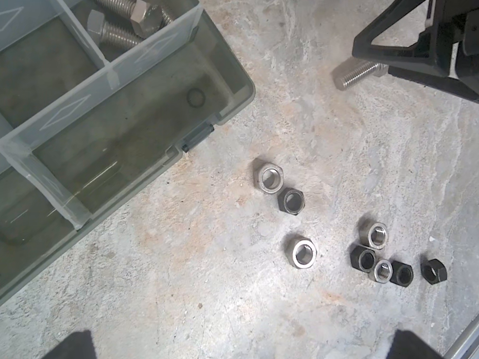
### From the viewpoint of someone standing in front of the camera but facing away from the lens, on which side, left or right, does the black nut near (432, 266) sit relative to the silver nut near (268, 177)?
right

### In the camera view, does sliding the black nut near (432, 266) away from the silver nut near (268, 177) mean moving it left or right?
right

